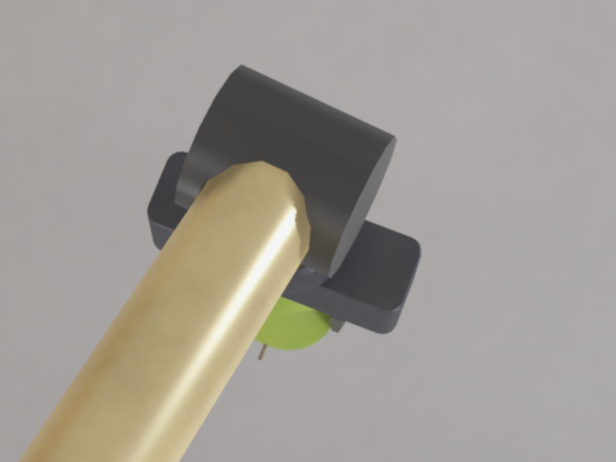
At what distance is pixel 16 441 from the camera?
2489 millimetres

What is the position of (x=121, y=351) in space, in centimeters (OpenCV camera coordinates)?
(-7.7, 5.0, 89.2)

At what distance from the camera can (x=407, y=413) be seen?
2.502 m

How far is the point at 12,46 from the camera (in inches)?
103.22

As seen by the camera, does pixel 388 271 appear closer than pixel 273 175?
No

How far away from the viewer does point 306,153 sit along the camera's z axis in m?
0.967

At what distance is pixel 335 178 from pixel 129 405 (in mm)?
156

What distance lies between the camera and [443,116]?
260.3 centimetres

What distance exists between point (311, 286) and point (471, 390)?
1434 millimetres

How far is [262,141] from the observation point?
3.177 feet

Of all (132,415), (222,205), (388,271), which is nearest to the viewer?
(132,415)

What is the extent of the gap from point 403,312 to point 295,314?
1276 millimetres

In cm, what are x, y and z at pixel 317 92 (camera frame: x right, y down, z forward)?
(1.1, -16.8, 261.0)

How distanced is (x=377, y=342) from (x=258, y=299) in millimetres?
1598

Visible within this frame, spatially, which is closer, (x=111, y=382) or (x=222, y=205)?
(x=111, y=382)

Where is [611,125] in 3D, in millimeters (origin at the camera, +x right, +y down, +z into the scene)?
(368, -128, 2602)

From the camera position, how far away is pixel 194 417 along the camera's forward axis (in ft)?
2.941

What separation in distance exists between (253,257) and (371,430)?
1.579 m

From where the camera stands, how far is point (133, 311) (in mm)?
911

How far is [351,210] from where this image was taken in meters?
0.962

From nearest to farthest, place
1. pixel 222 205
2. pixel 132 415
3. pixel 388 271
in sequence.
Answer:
pixel 132 415, pixel 222 205, pixel 388 271

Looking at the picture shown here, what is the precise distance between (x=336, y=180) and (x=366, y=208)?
5.5 cm

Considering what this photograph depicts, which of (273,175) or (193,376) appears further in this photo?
(273,175)
